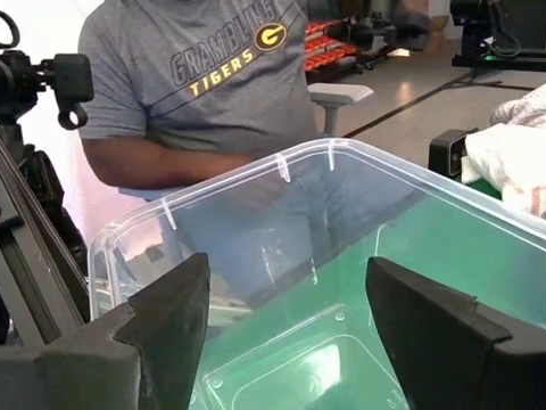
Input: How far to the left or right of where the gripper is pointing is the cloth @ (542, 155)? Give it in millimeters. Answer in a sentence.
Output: The lateral shift required before the jaws line up with the cloth @ (542, 155) is 257 mm right.
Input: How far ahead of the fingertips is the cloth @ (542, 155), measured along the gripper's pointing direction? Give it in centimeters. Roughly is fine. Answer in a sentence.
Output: The approach-axis offset between the TCP and the cloth @ (542, 155) is 23 cm.
